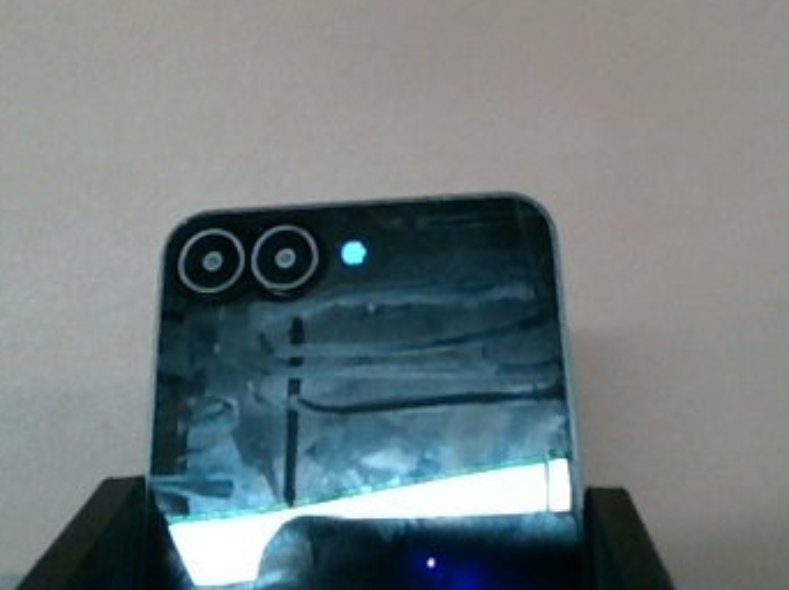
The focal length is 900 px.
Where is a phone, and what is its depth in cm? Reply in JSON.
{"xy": [363, 535], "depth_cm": 14.3}
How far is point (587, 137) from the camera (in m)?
0.292
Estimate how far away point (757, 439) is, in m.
0.269
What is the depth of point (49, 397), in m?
0.268
